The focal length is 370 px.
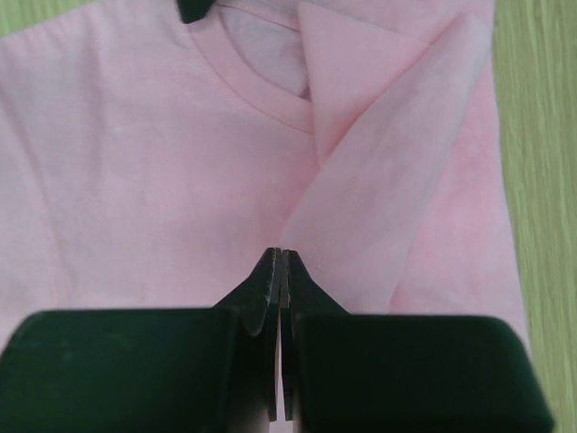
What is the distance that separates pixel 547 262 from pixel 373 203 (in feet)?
0.46

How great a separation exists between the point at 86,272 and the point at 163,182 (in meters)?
0.06

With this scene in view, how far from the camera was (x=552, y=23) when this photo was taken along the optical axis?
0.24 metres

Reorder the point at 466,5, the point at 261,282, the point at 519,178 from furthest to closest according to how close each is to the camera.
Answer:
the point at 519,178 → the point at 466,5 → the point at 261,282

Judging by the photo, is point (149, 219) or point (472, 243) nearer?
point (149, 219)

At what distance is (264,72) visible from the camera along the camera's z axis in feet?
0.68

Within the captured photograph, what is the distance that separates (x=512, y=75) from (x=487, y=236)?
10.8cm

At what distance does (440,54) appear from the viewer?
8.41 inches

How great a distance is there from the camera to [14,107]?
0.19 metres

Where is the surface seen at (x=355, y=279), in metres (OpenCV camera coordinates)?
(0.039, 0.036, 0.212)

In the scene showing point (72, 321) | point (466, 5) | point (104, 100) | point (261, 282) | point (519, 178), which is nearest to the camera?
point (72, 321)

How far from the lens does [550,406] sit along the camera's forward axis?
0.820ft

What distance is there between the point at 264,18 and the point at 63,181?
0.14m

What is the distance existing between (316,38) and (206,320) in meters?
0.20

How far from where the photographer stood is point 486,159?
232 mm

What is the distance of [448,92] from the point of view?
0.22 meters

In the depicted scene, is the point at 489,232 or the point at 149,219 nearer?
the point at 149,219

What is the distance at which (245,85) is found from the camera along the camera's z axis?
205mm

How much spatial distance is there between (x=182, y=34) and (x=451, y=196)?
0.18 meters

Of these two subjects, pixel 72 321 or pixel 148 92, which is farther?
pixel 148 92

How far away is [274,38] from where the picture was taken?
8.13 inches

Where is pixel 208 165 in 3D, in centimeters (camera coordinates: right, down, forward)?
(-4.5, -2.9, 20.6)

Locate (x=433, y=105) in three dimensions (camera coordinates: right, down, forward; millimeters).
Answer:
(86, -66, 216)
